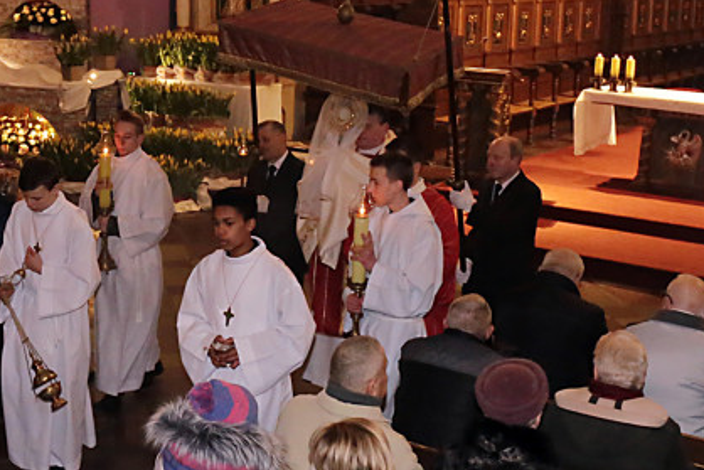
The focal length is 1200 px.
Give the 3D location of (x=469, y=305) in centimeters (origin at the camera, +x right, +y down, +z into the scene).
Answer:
(49, 31, 529)

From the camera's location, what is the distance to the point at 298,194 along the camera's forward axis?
848cm

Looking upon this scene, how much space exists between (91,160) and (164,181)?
4552 millimetres

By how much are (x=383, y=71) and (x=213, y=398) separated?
15.2 feet

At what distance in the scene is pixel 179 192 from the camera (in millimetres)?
12750

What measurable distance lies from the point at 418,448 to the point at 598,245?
6.94m

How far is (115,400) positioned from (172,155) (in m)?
5.60

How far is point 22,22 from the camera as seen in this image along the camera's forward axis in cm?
1508

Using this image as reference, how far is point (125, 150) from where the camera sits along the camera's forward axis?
7.54 meters

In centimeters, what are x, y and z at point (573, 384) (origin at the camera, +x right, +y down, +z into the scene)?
(103, 71, 584)

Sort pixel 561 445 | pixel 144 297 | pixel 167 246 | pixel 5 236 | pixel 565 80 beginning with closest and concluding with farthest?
pixel 561 445 → pixel 5 236 → pixel 144 297 → pixel 167 246 → pixel 565 80

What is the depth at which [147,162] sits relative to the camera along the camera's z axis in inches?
304

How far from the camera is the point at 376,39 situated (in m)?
8.48

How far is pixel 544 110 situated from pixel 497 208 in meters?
10.1

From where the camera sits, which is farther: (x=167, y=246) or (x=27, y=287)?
(x=167, y=246)

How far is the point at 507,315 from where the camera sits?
5868 mm

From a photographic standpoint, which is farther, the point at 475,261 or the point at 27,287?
the point at 475,261

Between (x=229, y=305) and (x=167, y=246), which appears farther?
(x=167, y=246)

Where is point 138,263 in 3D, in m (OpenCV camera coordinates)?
(-1.40, 0.19, 7.80)

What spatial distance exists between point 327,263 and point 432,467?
2.83 meters

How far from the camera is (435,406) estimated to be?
5243mm

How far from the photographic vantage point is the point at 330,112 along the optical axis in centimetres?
895

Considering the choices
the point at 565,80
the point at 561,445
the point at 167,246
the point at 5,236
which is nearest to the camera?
the point at 561,445
